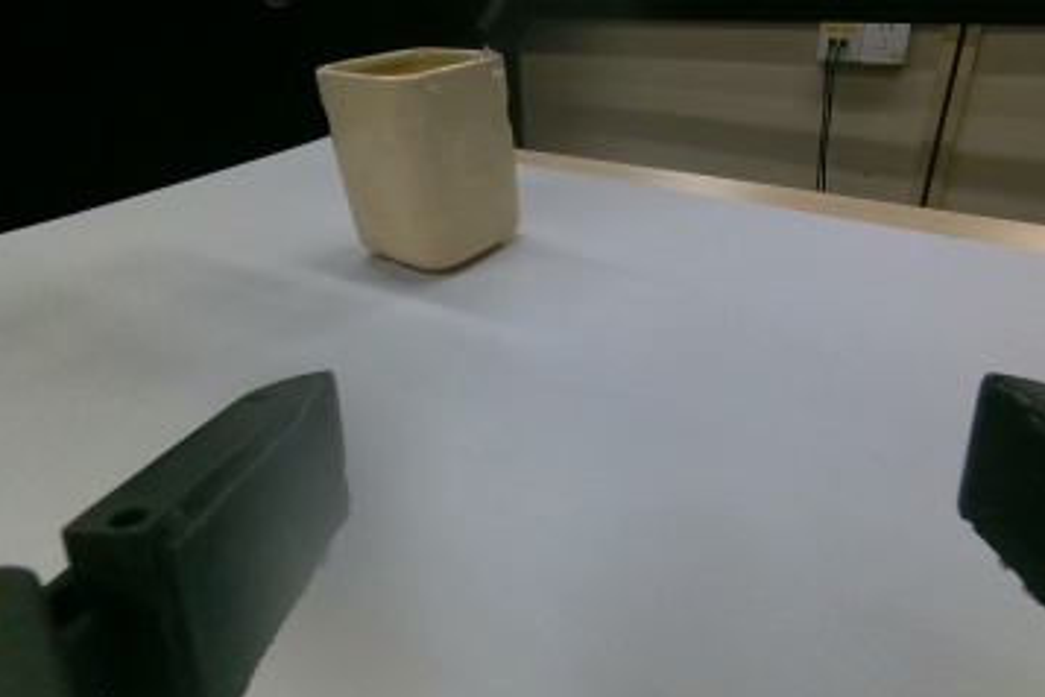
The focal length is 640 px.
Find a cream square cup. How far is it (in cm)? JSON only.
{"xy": [414, 101], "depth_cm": 31.1}
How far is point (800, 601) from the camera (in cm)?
17.9
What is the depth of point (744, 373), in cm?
27.1
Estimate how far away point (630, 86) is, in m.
1.586
